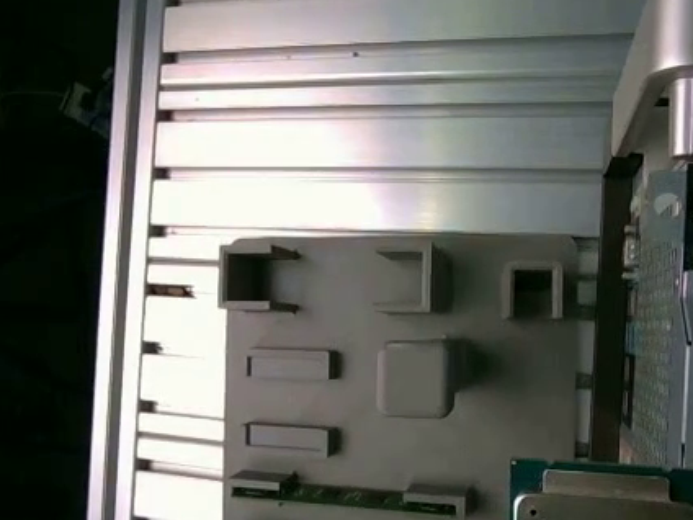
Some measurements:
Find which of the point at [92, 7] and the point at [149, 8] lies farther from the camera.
the point at [92, 7]
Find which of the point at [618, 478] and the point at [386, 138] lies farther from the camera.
the point at [386, 138]
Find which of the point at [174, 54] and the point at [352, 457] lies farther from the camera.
the point at [174, 54]
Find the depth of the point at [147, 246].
16.3 inches
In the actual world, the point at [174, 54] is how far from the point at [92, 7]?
46.2 inches
